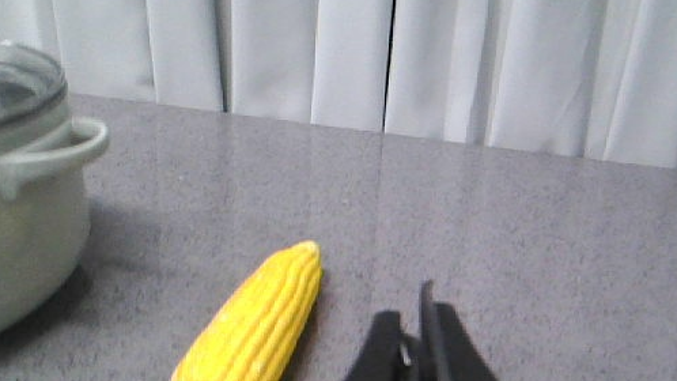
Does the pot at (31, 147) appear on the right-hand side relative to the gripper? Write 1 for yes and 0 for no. 0
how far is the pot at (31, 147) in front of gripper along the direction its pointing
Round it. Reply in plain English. 0.26 m forward.
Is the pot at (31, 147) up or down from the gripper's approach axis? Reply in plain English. It's down in the gripper's frame.
